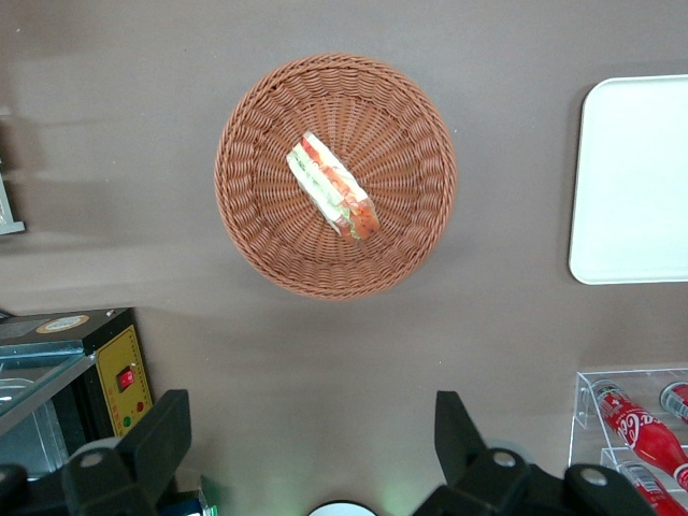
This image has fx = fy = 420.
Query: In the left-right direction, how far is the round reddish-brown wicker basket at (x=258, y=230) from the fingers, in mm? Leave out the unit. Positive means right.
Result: -102
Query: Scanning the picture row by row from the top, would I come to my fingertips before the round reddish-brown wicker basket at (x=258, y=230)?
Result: no
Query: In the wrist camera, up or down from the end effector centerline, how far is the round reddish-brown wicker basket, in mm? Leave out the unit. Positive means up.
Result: 31
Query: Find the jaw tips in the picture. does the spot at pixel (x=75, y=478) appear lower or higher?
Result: lower
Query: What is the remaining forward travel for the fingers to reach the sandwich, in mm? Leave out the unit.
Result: 307
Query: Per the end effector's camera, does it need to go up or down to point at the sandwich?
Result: up
